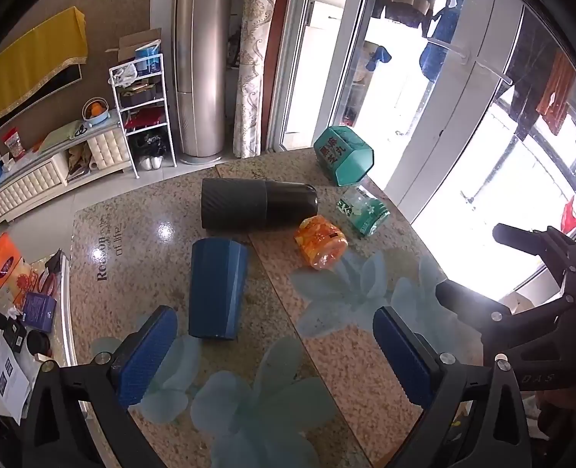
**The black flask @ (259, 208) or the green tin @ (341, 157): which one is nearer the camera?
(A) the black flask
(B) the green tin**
A

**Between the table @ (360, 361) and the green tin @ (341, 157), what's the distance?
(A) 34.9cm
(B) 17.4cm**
A

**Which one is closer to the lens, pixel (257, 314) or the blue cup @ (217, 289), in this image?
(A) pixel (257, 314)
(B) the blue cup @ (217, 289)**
B

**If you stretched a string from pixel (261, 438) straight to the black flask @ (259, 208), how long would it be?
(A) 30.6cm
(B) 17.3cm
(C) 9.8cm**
A

